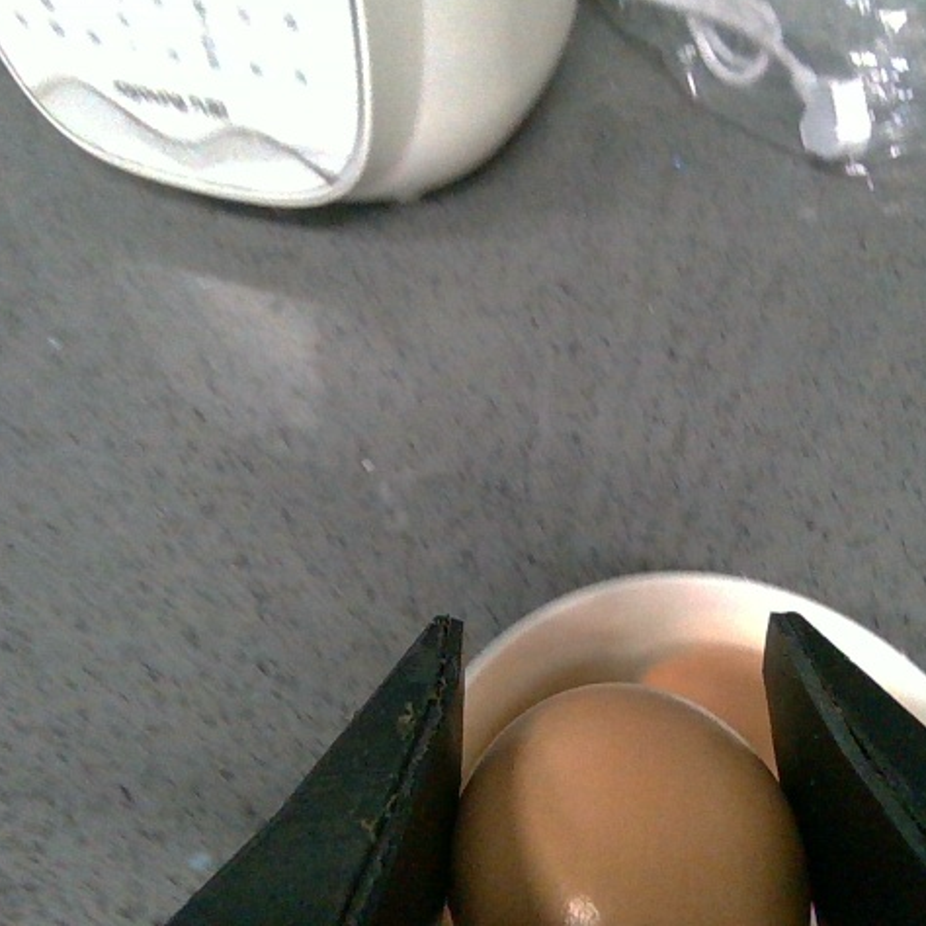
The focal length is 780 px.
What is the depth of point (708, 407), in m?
0.266
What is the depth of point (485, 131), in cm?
30.3
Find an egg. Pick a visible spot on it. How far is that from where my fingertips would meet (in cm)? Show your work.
Where the fingertips would meet: pixel (594, 641), depth ≈ 10.0 cm
Egg: pixel (616, 809), depth ≈ 7.8 cm
Forward = object depth - fingertip depth = 7.8 - 10.0 = -2.2 cm
Right of the fingertips ≈ 0.1 cm
Down from the fingertips ≈ 1.2 cm
Straight-line distance = √(forward² + right² + down²) = √((-2.2)² + 0.1² + 1.2²) = 2.5 cm
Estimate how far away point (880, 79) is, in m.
0.338
